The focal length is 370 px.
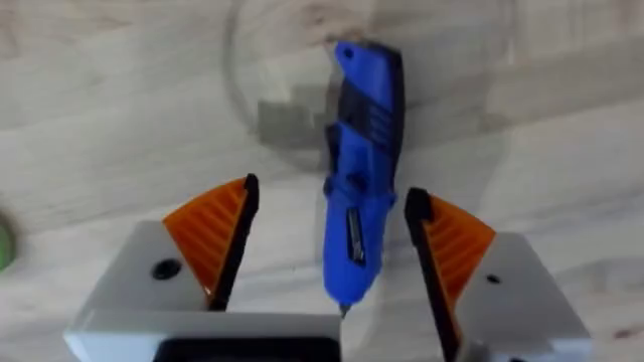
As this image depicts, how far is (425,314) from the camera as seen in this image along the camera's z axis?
13.97 inches

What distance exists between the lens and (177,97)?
0.276m

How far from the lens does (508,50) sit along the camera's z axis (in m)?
0.256

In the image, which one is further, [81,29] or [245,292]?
[245,292]

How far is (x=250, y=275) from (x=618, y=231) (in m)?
0.322

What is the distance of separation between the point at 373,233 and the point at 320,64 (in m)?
0.129

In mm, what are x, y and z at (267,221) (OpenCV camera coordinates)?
(-51, 40, 317)

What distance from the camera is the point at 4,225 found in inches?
12.79

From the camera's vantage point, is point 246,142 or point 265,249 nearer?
point 246,142

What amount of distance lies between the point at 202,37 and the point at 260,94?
2.14 inches

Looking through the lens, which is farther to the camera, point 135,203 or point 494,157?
point 135,203

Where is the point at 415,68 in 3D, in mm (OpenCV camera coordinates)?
(63, -76, 263)

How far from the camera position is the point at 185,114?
28.1cm

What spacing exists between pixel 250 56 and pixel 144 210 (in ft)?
0.535

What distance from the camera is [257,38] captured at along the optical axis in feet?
0.845

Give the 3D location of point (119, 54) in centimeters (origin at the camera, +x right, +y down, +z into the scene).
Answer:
(-14.9, -8.7, 26.5)

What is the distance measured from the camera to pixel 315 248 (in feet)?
1.073

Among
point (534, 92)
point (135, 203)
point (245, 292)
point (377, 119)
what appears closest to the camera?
point (377, 119)

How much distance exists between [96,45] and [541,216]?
0.370m

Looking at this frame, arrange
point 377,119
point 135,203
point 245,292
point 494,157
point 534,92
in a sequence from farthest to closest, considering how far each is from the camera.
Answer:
point 245,292
point 135,203
point 494,157
point 534,92
point 377,119

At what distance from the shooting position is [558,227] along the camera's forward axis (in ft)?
1.021

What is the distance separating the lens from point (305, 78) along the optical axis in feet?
0.879

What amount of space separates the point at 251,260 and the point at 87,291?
167mm
